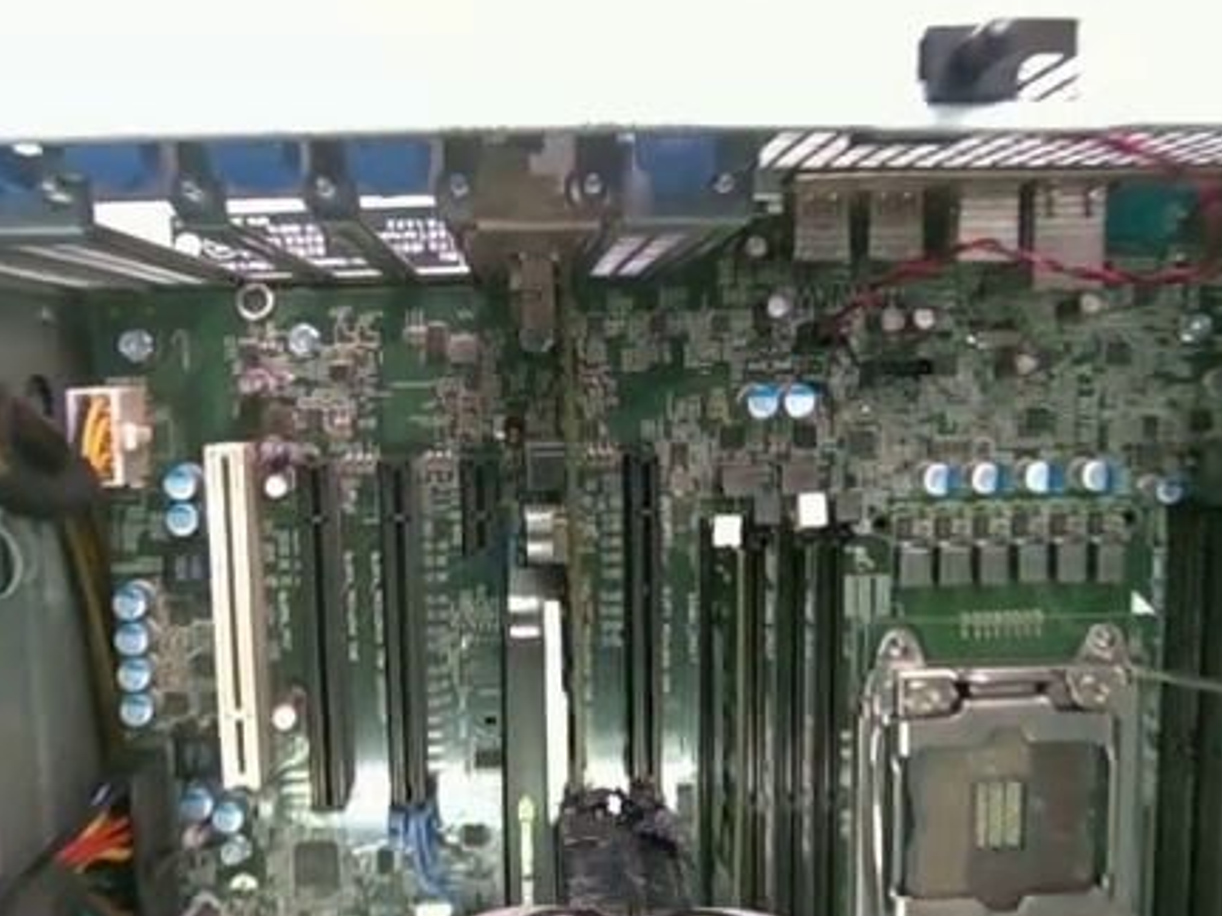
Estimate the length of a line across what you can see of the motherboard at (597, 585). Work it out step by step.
Actual span ≈ 27.4 cm
Endpoints: (120, 585), (1175, 585)
Apparent span = 1175 - 120 = 1055 px
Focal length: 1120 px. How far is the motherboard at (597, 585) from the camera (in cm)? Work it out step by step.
Distance = focal length × actual span / apparent span = 1120 × 27.4 / 1055 = 29.1 cm
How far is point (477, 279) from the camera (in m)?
0.276
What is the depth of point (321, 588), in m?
0.282
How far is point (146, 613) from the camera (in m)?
0.281
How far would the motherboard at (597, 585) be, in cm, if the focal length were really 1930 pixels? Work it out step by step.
Distance = focal length × actual span / apparent span = 1930 × 27.4 / 1055 = 50.1 cm
